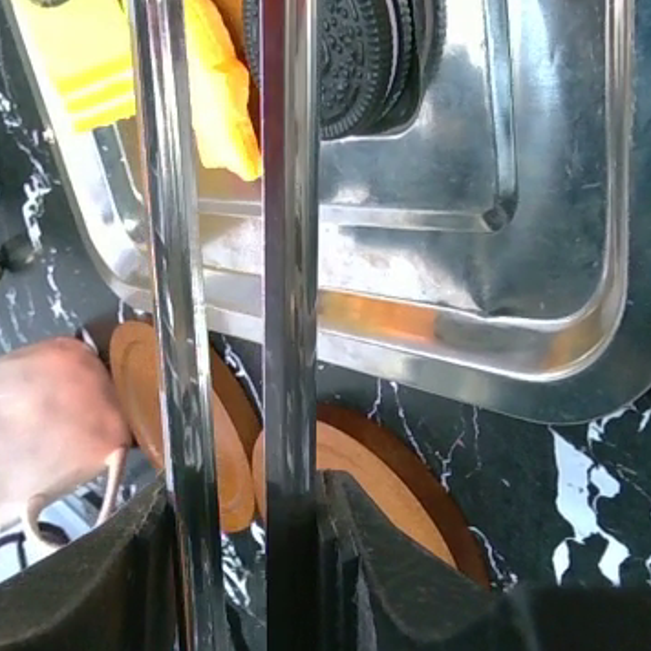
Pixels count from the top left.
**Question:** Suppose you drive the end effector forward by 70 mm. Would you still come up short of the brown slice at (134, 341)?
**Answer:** yep

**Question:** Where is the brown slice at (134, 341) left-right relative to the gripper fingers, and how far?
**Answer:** left 59 mm

